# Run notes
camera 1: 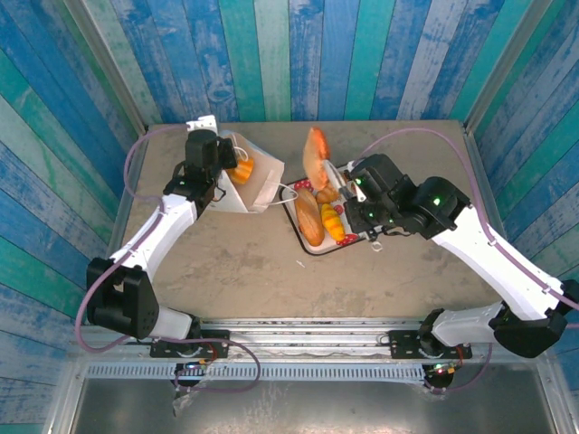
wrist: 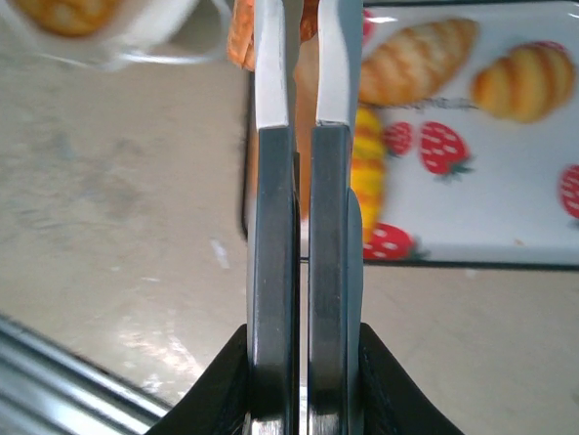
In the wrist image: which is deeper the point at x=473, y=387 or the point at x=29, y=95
the point at x=29, y=95

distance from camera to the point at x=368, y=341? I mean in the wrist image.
77 millimetres

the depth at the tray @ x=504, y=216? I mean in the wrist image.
356 millimetres

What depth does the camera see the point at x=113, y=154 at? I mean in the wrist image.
414 millimetres

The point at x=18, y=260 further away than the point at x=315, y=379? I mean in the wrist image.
yes

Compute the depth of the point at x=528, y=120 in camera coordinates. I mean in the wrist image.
363 millimetres

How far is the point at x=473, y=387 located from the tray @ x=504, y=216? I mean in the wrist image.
160 millimetres

